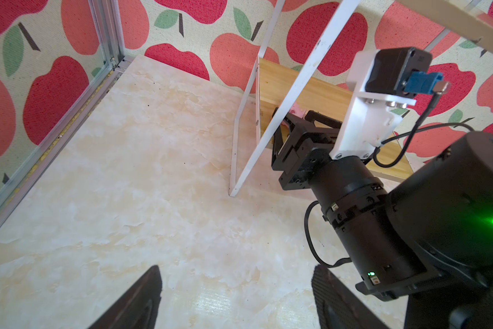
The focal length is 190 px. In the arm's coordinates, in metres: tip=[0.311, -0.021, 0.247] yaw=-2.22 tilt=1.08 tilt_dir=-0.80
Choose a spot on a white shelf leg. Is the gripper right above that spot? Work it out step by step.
White shelf leg: pixel (288, 108)
Spot straight below the gripper: (191, 292)
Gap right in the image ~ 0.064 m
Gap up in the image ~ 0.153 m
Image right, in the arm's axes = (cos(yaw), sin(yaw)) = (cos(-2.22), sin(-2.22)) = (-0.605, -0.797)
Image up, in the arm's axes = (-sin(yaw), cos(yaw)) = (0.797, -0.605)
Move = gap right * image right + gap up * image up = 0.064 * (-0.605, -0.797) + 0.153 * (0.797, -0.605) = (0.083, -0.144) m
Goal = tip + move = (0.311, -0.021) + (0.083, -0.144) = (0.394, -0.165) m
Length of the move = sqrt(0.083**2 + (-0.144)**2) = 0.166 m
Lined up (within 0.02 m)? 0.166 >= 0.02, so no
